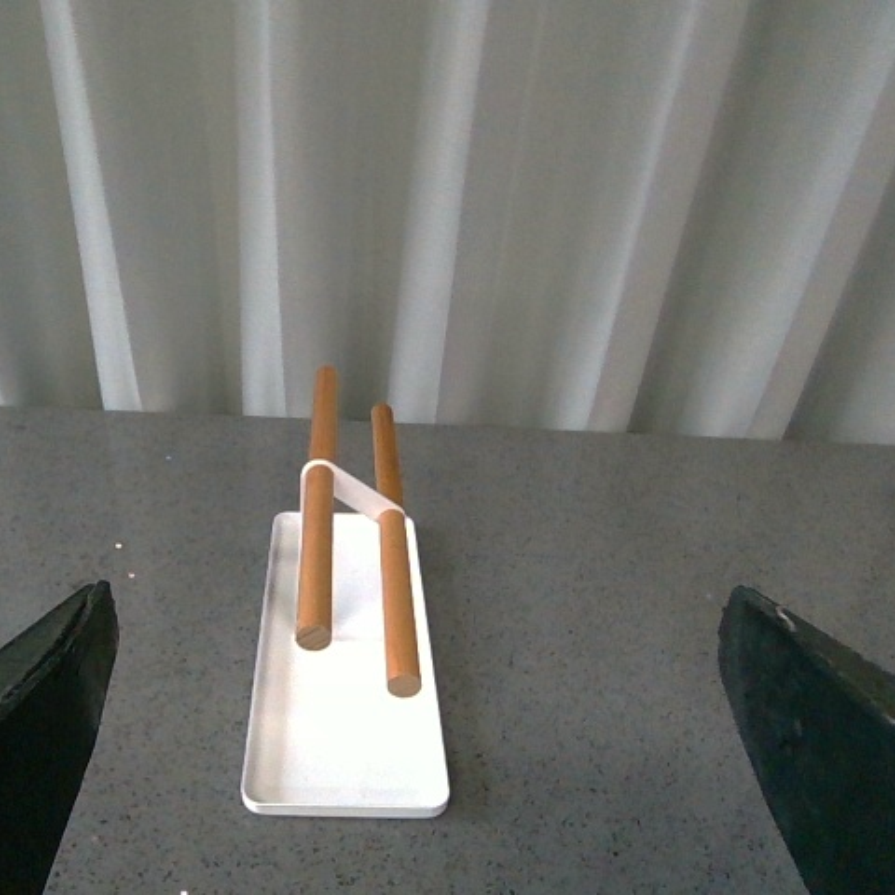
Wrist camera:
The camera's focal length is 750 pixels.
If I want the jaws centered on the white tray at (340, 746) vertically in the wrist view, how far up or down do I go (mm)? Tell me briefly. Approximately 267 mm down.
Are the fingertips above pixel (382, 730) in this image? Yes.
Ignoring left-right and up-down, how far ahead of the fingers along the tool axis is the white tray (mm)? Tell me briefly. Still 193 mm.
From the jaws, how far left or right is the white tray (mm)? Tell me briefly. Roughly 10 mm to the left for the white tray.
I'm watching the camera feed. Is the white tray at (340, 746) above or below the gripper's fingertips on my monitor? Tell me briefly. In the picture, the white tray at (340, 746) is below the gripper's fingertips.
